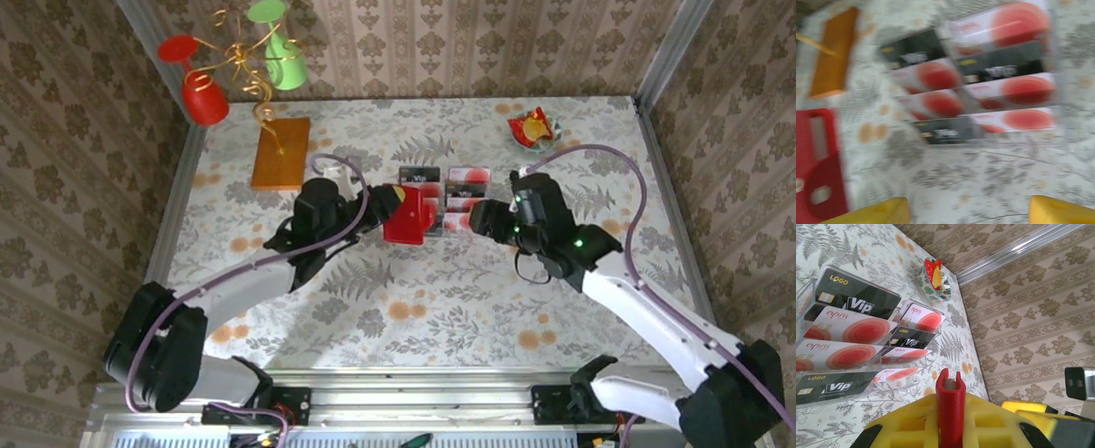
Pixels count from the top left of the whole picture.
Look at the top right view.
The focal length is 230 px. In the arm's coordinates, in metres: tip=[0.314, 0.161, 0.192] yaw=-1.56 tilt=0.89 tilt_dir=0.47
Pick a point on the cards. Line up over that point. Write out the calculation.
Cards: pixel (982, 70)
Going straight down, the gripper lands at: (1048, 200)
Error right in the image ≈ -0.034 m
Error up in the image ≈ 0.127 m
Image right, in the arm's axes = (cos(yaw), sin(yaw)) = (cos(-1.56), sin(-1.56)) = (0.011, -1.000)
Image up, in the arm's axes = (-sin(yaw), cos(yaw)) = (1.000, 0.011)
Move = error right × image right + error up × image up = -0.034 × (0.011, -1.000) + 0.127 × (1.000, 0.011) = (0.127, 0.035) m
Target = tip + move = (0.314, 0.161) + (0.127, 0.035) = (0.441, 0.196) m
Length of the move = √(0.127² + 0.035²) = 0.132 m
Lined up before the move (within 0.02 m)? 0.132 ≥ 0.02, so no
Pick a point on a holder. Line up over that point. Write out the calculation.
Holder: pixel (812, 168)
Going straight down, the gripper lands at: (1048, 200)
Error right in the image ≈ -0.122 m
Error up in the image ≈ 0.025 m
Image right, in the arm's axes = (cos(yaw), sin(yaw)) = (cos(-1.56), sin(-1.56)) = (0.011, -1.000)
Image up, in the arm's axes = (-sin(yaw), cos(yaw)) = (1.000, 0.011)
Move = error right × image right + error up × image up = -0.122 × (0.011, -1.000) + 0.025 × (1.000, 0.011) = (0.024, 0.122) m
Target = tip + move = (0.314, 0.161) + (0.024, 0.122) = (0.338, 0.283) m
Length of the move = √(0.024² + 0.122²) = 0.124 m
Lined up before the move (within 0.02 m)? 0.124 ≥ 0.02, so no
